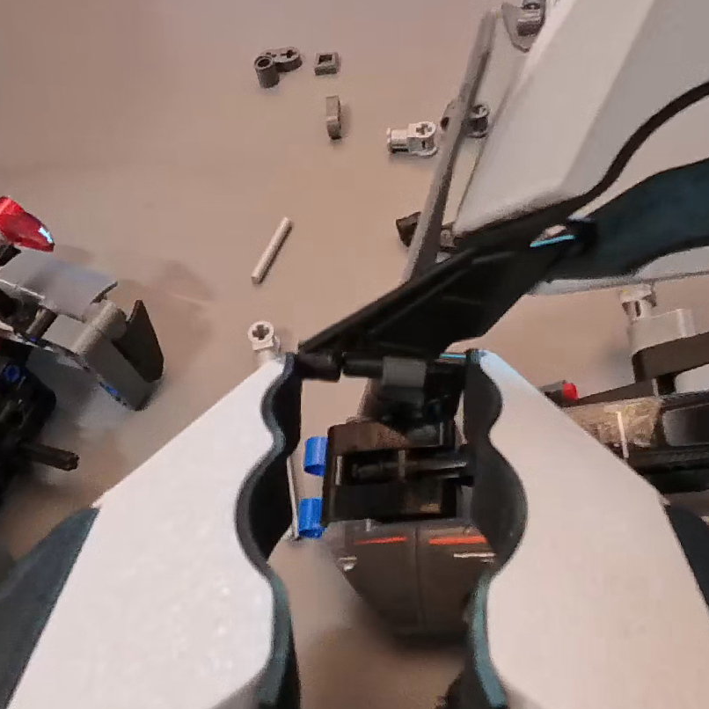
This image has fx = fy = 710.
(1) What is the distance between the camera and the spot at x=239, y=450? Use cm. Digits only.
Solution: 10.3
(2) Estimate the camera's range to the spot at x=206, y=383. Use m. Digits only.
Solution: 0.204
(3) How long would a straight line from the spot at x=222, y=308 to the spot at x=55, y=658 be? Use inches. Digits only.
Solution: 6.0
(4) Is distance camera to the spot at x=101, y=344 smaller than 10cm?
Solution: No
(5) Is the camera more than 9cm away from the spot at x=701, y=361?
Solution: Yes
